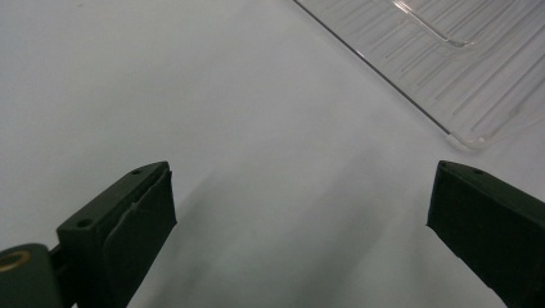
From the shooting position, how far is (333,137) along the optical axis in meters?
0.132

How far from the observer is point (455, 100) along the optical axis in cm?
14.3

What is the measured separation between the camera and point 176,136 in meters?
0.127

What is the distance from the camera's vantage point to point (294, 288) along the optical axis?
4.32 inches

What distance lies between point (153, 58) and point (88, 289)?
11.4 centimetres

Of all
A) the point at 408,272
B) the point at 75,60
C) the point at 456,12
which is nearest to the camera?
the point at 408,272

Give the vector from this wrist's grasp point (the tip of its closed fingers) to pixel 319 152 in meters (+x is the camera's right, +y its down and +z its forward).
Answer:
(0.012, -0.008, 0.016)

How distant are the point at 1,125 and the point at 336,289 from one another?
160 mm

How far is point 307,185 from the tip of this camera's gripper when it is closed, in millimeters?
13

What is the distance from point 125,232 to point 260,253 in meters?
0.062

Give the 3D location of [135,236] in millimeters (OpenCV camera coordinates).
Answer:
(-33, 20, 67)

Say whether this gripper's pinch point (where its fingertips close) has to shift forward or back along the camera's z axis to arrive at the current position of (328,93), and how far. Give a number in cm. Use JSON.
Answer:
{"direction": "forward", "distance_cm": 2.6}

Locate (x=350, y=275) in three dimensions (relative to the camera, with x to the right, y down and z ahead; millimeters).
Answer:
(31, 49, 113)

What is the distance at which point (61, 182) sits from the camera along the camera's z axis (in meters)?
0.116

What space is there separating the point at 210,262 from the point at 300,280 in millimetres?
36

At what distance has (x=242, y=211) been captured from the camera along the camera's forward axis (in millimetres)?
118

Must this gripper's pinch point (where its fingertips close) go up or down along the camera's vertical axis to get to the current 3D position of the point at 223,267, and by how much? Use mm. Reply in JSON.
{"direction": "down", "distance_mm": 38}

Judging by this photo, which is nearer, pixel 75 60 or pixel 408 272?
pixel 408 272

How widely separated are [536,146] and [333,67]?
0.353 feet

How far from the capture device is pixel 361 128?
0.134 m

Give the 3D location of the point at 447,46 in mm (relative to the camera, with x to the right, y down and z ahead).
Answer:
(98, -60, 154)

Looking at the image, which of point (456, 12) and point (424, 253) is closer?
point (424, 253)

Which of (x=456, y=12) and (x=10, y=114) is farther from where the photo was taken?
(x=456, y=12)

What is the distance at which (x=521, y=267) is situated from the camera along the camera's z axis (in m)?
0.063

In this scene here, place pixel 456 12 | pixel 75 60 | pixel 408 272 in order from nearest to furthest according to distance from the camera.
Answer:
pixel 408 272, pixel 75 60, pixel 456 12

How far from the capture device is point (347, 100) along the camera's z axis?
0.139m

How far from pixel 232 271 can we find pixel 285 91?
0.085 m
